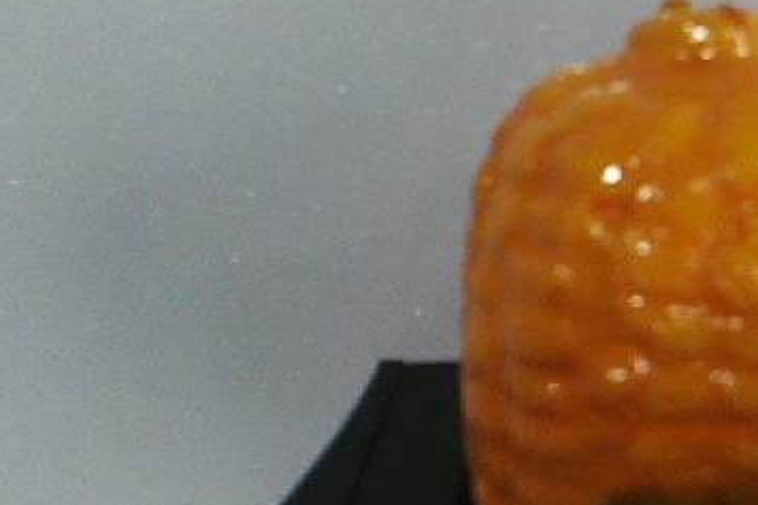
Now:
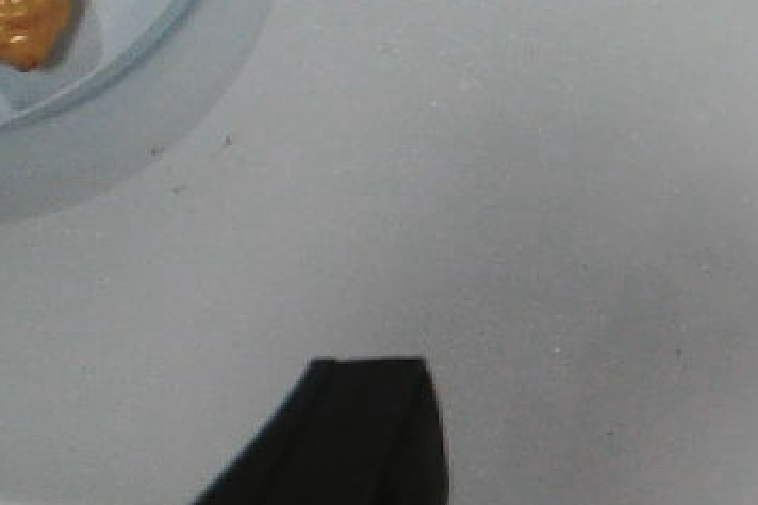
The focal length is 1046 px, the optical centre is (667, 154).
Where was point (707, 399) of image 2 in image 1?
out of view
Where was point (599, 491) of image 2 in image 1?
out of view
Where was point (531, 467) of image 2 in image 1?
out of view
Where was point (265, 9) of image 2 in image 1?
out of view
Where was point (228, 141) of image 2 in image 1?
out of view
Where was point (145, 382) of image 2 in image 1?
out of view
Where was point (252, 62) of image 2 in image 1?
out of view
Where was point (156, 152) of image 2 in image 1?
out of view
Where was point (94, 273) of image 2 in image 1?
out of view
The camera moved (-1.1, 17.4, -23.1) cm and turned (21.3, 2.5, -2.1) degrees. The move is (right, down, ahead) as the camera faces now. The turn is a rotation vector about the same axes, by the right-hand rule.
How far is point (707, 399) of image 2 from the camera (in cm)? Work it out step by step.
Match in image 1: out of view, so can't triangulate
Depth ≈ 30.9 cm
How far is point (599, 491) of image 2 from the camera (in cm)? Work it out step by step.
Match in image 1: out of view, so can't triangulate
Depth ≈ 30.3 cm
